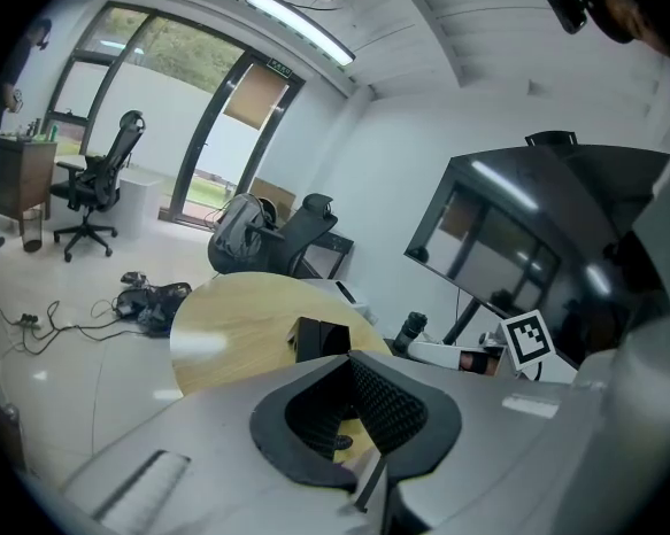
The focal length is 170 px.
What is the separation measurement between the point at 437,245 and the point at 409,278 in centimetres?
41.1

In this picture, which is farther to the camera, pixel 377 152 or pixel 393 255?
pixel 377 152

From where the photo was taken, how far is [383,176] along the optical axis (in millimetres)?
1414

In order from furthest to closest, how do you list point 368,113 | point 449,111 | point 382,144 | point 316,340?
point 368,113
point 382,144
point 449,111
point 316,340

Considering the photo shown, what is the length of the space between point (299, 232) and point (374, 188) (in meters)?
0.822

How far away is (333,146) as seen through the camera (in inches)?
73.74

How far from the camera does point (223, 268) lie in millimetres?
864

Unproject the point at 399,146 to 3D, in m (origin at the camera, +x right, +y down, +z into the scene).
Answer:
(0.584, -1.115, 1.320)

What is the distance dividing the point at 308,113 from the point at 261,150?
0.802m

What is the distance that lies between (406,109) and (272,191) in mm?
1782

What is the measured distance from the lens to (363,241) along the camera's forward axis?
1481mm

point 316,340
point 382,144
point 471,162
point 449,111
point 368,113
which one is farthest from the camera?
point 368,113

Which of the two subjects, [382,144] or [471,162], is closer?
[471,162]

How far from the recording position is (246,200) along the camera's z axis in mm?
896

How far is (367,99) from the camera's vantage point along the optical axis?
1697mm

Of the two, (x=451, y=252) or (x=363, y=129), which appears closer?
(x=451, y=252)

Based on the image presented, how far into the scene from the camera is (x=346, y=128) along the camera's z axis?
1.813 metres

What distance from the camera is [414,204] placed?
1170 millimetres

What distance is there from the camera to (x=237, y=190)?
2056 millimetres

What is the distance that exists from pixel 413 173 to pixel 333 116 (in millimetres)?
1654

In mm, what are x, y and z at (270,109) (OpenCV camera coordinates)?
(-875, -2062, 1708)

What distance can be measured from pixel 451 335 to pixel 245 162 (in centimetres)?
273.6

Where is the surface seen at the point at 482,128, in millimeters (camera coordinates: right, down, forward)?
(1057, -1005, 782)
